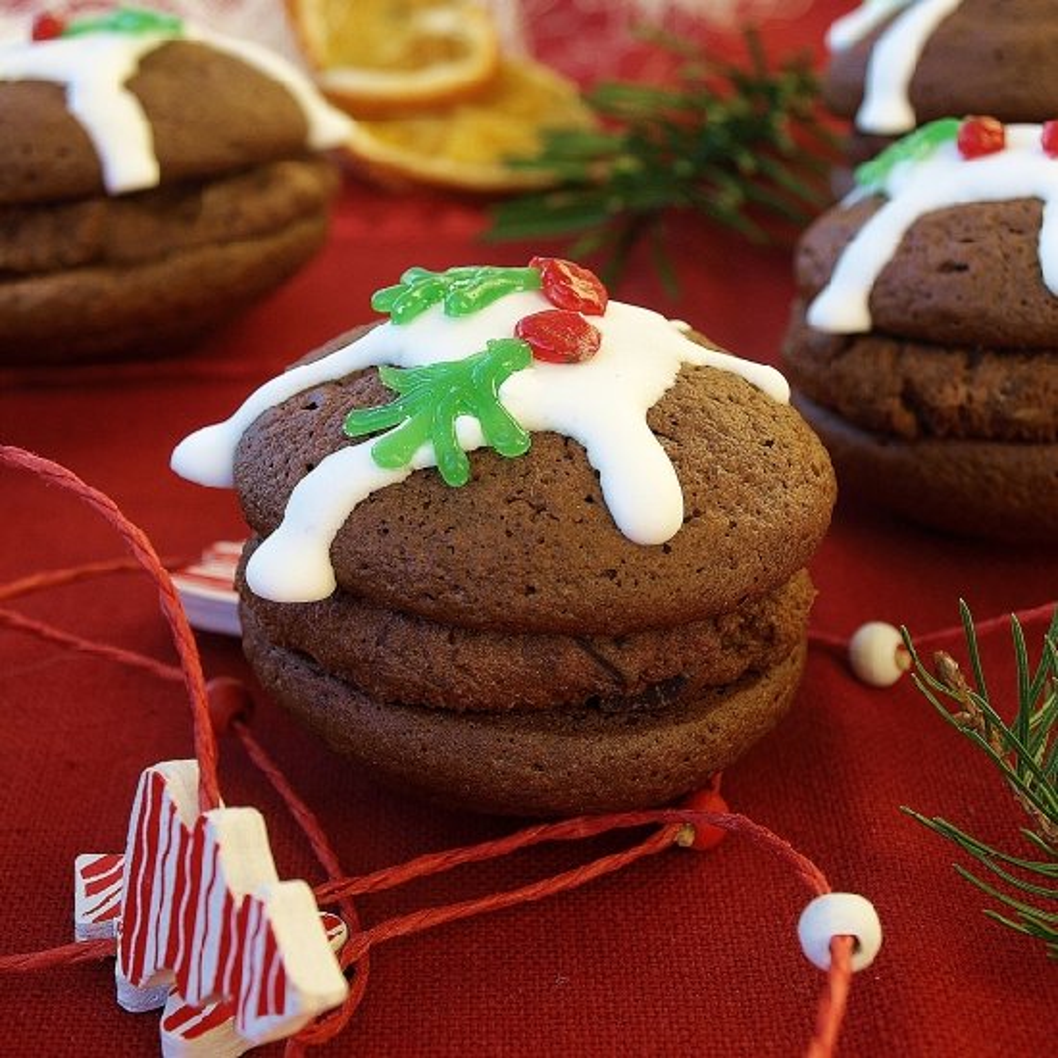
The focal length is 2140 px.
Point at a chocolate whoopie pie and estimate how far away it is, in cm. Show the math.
Position in the image: (526, 541)
Opposite edges: (174, 460), (808, 604)
Apparent span = sqrt((808 - 174)**2 + (604 - 460)**2) = 650 px
True span ~ 6.7 cm
Depth = focal length * true span / apparent span = 2140 * 6.7 / 650 = 22.1 cm
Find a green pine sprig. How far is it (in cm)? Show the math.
Position in the image: (681, 158)
Opposite edges: (485, 235), (816, 112)
Apparent span = sqrt((816 - 485)**2 + (235 - 112)**2) = 353 px
True span ~ 6.7 cm
Depth = focal length * true span / apparent span = 2140 * 6.7 / 353 = 40.6 cm
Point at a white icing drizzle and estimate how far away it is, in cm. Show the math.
Position in the image: (529, 397)
Opposite edges: (177, 472), (772, 368)
Apparent span = sqrt((772 - 177)**2 + (472 - 368)**2) = 604 px
True span ~ 6.2 cm
Depth = focal length * true span / apparent span = 2140 * 6.2 / 604 = 22.0 cm
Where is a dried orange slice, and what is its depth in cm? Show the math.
Position in the image: (474, 133)
Opposite edges: (354, 166), (583, 102)
Apparent span = sqrt((583 - 354)**2 + (166 - 102)**2) = 238 px
True span ~ 4.9 cm
Depth = focal length * true span / apparent span = 2140 * 4.9 / 238 = 44.1 cm
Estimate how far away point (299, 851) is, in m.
0.235
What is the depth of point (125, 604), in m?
0.281
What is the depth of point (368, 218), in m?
0.421
